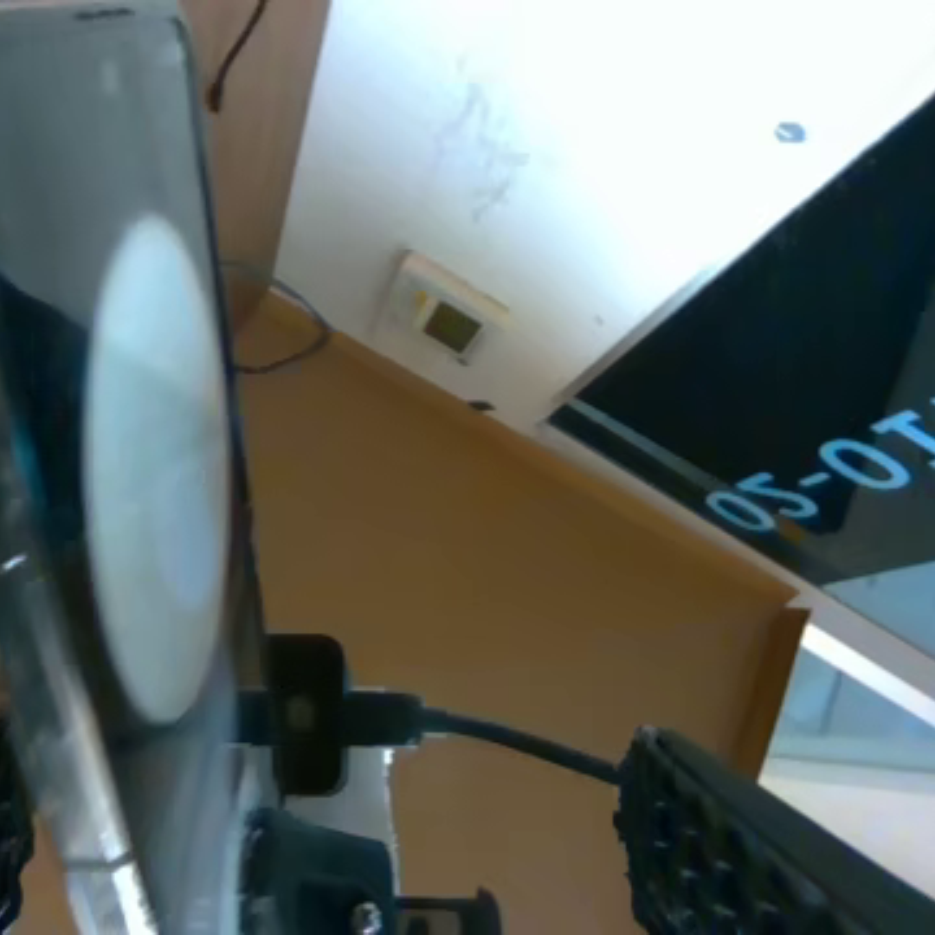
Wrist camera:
Lining up the fingers on the phone means moving them 2.0 cm left and 5.3 cm up.
